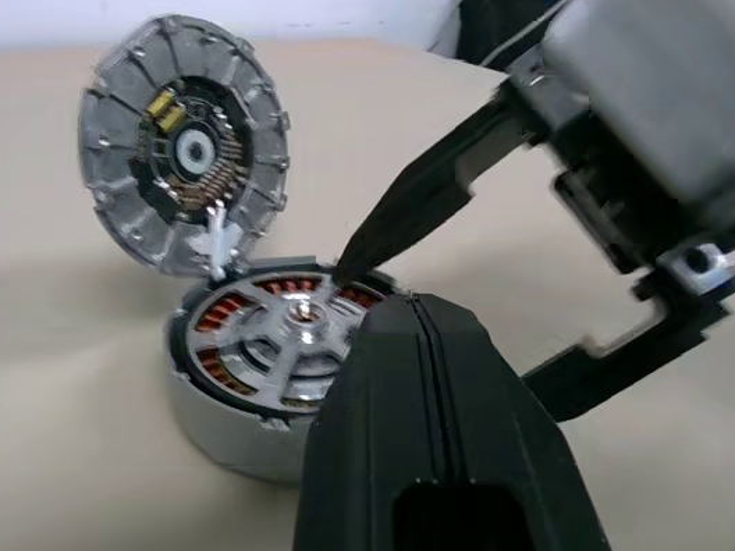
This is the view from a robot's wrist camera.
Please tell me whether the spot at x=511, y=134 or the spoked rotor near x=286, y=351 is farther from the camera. the spoked rotor near x=286, y=351
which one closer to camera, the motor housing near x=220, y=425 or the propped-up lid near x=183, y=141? the motor housing
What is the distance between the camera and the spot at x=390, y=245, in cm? 17.6 cm
